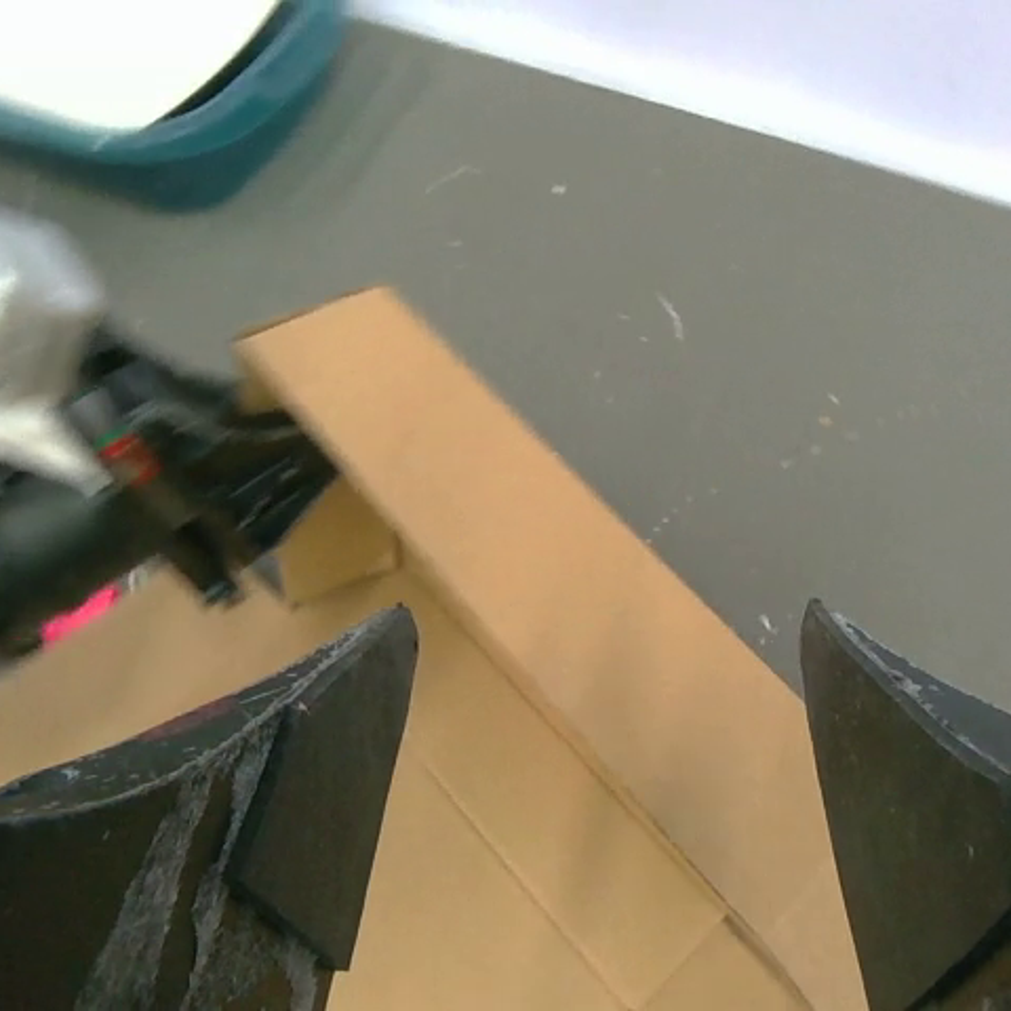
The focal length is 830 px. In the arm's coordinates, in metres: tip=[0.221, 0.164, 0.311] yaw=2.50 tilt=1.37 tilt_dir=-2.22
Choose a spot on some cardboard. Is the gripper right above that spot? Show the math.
Cardboard: pixel (607, 841)
Spot straight below the gripper: (584, 745)
Error right in the image ≈ 0.020 m
Error up in the image ≈ -0.004 m
Image right, in the arm's axes = (cos(yaw), sin(yaw)) = (cos(2.50), sin(2.50)) = (-0.801, 0.598)
Image up, in the arm's axes = (-sin(yaw), cos(yaw)) = (-0.598, -0.801)
Move = error right · image right + error up · image up = 0.020 · (-0.801, 0.598) + (-0.004) · (-0.598, -0.801) = (-0.014, 0.015) m
Goal = tip + move = (0.221, 0.164) + (-0.014, 0.015) = (0.207, 0.179) m
Distance to move = √((-0.014)² + 0.015²) = 0.021 m
Lined up (within 0.02 m)? 0.021 ≥ 0.02, so no
